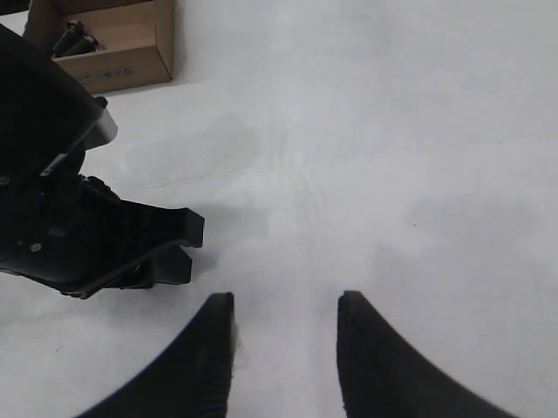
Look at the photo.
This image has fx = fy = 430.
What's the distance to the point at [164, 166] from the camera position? About 40.7 centimeters.
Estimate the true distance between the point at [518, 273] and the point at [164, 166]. About 31.7 centimeters.
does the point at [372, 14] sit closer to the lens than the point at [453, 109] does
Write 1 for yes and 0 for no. 0
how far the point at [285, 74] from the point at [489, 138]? About 20.9 centimeters.
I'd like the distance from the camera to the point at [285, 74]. About 45.1 centimeters.
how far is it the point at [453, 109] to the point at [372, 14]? About 15.3 centimeters.
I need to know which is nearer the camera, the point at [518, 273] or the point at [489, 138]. The point at [518, 273].
